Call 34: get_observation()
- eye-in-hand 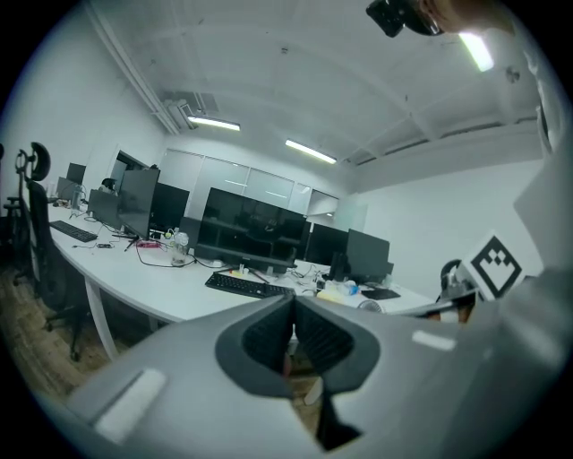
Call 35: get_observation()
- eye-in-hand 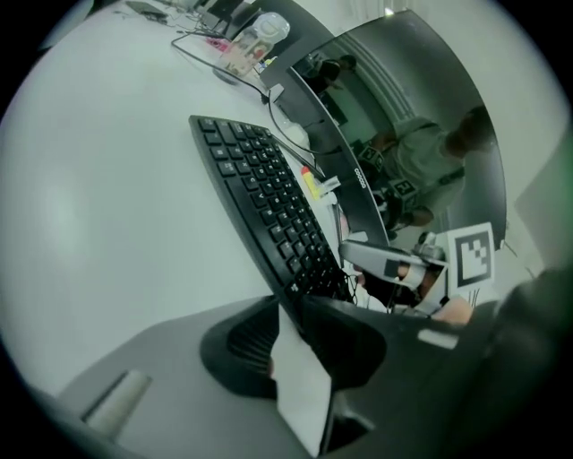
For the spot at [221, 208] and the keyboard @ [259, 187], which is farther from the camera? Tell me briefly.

The keyboard @ [259, 187] is farther.

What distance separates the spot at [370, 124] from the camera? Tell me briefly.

I'd estimate 1.82 m.

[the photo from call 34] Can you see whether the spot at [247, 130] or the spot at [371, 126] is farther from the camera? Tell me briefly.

That's the spot at [247, 130].

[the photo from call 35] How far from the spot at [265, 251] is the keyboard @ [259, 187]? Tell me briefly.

approx 0.07 m

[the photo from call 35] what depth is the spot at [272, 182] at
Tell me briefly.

The spot at [272, 182] sits about 0.15 m away.

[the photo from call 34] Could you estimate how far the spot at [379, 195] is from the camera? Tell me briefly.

Estimated at 2.72 m.

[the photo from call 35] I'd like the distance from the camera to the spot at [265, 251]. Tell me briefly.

Roughly 0.12 m.

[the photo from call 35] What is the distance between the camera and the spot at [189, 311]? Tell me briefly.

0.07 m or so.

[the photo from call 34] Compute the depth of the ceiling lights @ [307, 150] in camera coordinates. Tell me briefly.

Maybe 2.67 m.

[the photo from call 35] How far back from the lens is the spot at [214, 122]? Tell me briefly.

It's roughly 0.11 m from the lens.

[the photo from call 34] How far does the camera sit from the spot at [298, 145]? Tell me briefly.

The spot at [298, 145] sits about 2.59 m away.

